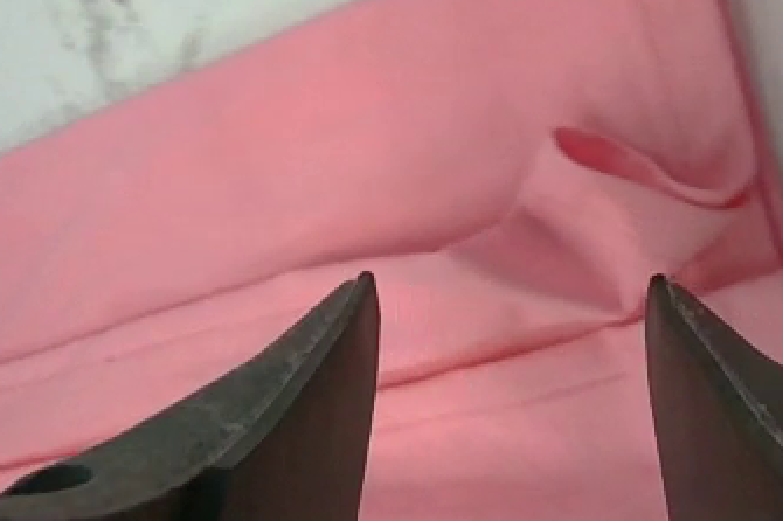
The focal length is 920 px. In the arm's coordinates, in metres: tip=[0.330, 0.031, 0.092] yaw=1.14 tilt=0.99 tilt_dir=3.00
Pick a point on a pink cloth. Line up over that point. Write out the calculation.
Pink cloth: pixel (513, 134)
Where the gripper would land: (627, 285)
Gap right in the picture: about -0.035 m
Gap up in the picture: about 0.038 m
Picture right, in the arm's axes = (cos(yaw), sin(yaw)) = (cos(1.14), sin(1.14)) = (0.418, 0.909)
Picture up, in the arm's axes = (-sin(yaw), cos(yaw)) = (-0.909, 0.418)
Move = gap right * picture right + gap up * picture up = -0.035 * (0.418, 0.909) + 0.038 * (-0.909, 0.418) = (-0.049, -0.016) m
Goal = tip + move = (0.330, 0.031) + (-0.049, -0.016) = (0.281, 0.015) m
Distance to move = sqrt((-0.049)^2 + (-0.016)^2) = 0.052 m
Lined up before moving (within 0.02 m)? 0.052 >= 0.02, so no
